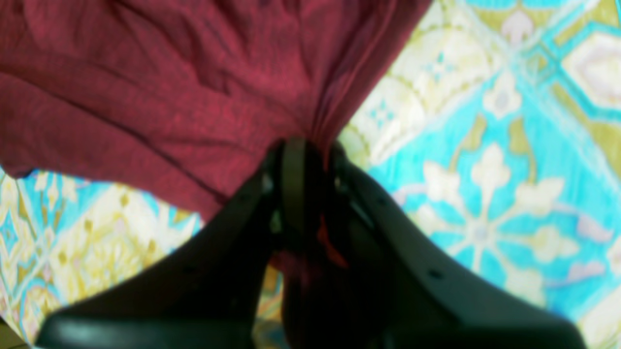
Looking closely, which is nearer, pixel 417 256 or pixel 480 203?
pixel 417 256

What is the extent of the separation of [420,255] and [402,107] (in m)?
0.058

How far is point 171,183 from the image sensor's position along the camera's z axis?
0.123 meters

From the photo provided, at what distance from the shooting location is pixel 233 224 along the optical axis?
71 mm

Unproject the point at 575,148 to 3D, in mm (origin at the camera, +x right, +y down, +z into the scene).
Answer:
(85, -9, 84)

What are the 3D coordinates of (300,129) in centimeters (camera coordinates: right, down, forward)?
(-0.4, -1.9, 11.1)

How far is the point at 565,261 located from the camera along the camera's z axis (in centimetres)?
8.6

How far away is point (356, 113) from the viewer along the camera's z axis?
101mm

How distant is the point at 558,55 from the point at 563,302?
0.268 ft

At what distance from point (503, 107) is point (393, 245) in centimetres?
6.6

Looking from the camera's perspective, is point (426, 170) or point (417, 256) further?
point (426, 170)

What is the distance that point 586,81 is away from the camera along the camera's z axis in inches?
3.26

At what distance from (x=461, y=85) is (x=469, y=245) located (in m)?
0.057

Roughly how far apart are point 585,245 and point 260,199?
0.105 metres

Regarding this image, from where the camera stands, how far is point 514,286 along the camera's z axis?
0.298ft

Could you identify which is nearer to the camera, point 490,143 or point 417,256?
point 417,256

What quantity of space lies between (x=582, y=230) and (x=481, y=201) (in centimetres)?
3.1

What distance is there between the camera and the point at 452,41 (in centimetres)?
9.4

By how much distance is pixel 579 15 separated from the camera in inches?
3.25

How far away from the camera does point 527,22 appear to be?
87mm

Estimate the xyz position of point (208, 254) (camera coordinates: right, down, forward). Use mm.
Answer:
(-23, 18, 60)
